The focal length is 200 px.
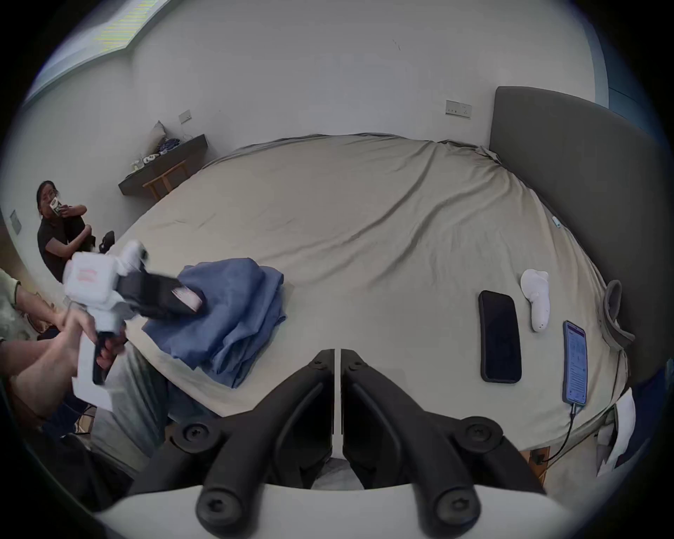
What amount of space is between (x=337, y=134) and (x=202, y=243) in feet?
3.986

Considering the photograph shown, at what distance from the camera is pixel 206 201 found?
0.641m

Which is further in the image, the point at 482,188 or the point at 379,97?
the point at 379,97

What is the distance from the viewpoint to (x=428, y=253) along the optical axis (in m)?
0.355

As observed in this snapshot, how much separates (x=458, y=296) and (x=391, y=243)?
0.163 meters

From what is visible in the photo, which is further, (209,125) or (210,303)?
(209,125)

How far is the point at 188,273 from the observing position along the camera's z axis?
0.275 meters

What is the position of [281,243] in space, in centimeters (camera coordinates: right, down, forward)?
(-11.9, -5.5, 41.0)

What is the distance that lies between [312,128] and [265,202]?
103.2 centimetres

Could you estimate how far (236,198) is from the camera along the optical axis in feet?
2.004

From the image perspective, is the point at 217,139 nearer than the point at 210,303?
No

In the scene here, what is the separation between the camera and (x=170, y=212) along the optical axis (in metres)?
0.648

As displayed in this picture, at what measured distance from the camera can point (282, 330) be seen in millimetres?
278

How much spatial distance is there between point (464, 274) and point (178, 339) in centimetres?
44.7

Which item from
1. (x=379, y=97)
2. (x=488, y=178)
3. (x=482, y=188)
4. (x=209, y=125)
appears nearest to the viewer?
(x=482, y=188)

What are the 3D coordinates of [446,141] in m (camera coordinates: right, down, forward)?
(0.734, -0.862, 1.031)

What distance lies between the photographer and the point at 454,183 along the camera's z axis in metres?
0.565

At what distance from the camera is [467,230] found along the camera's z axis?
1.293 feet

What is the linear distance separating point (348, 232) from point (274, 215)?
21.2 cm

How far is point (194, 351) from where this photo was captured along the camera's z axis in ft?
0.600

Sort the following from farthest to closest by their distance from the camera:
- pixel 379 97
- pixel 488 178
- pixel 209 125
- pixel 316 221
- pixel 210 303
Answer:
1. pixel 209 125
2. pixel 379 97
3. pixel 488 178
4. pixel 316 221
5. pixel 210 303

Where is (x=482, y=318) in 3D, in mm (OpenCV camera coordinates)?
(225, 75, 251)

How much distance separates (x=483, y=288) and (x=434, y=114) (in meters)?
1.278
